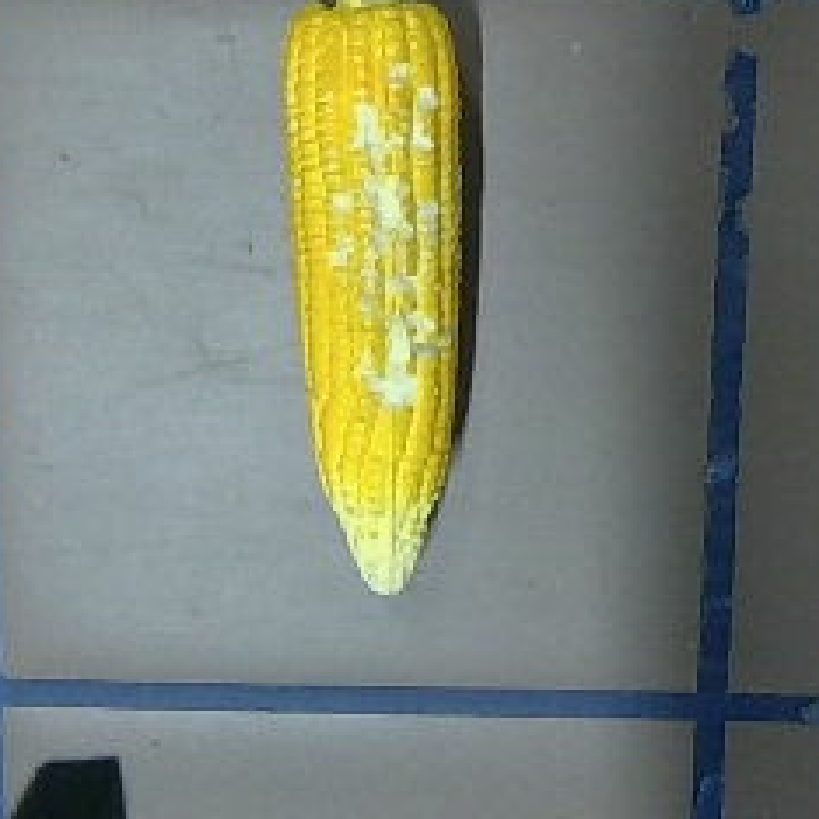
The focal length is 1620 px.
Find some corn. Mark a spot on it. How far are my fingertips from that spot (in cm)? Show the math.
Where the fingertips would meet: at (607, 791), depth: about 16.0 cm
Corn: at (376, 183), depth: about 45.2 cm
Ahead = object depth - fingertip depth = 45.2 - 16.0 = 29.2 cm
Right of the fingertips: about -4.2 cm
Down from the fingertips: about -6.5 cm
Straight-line distance = sqrt(ahead^2 + right^2 + down^2) = sqrt(29.2^2 + (-4.2)^2 + (-6.5)^2) = 30.2 cm
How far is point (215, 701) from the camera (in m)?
0.535
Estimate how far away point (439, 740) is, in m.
0.536
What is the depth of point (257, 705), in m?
0.535
